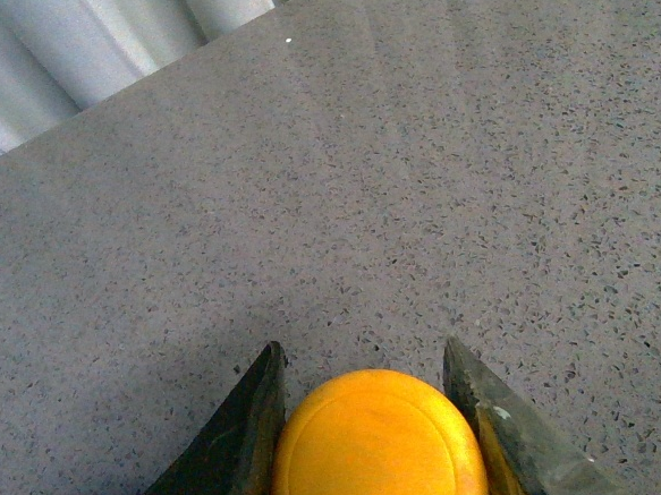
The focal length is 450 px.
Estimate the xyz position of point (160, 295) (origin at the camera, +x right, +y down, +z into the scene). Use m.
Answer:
(-0.085, 0.024, 0.224)

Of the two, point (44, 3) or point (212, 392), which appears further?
point (44, 3)

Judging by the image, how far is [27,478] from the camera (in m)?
0.18

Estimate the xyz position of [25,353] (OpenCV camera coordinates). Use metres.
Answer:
(-0.158, 0.055, 0.228)

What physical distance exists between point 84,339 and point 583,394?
0.22 metres

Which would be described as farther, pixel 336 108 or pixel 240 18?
pixel 240 18

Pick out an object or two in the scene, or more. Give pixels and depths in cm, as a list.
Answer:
- grey speckled worktop [410,151]: 24.0 cm
- yellow button [379,450]: 7.2 cm

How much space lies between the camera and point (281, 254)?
21.7 cm

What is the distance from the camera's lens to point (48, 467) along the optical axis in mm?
181

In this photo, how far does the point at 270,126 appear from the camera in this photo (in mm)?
295

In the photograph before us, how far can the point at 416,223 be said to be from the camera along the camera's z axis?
20.8 centimetres

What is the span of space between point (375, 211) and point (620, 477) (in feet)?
0.45

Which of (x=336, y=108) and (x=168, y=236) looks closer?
(x=168, y=236)

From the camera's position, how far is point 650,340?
0.15 meters

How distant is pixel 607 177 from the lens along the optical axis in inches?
7.78

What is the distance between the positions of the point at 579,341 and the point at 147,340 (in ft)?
0.59

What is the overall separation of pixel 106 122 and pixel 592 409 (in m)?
0.40

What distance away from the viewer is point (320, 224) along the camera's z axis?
0.22 meters
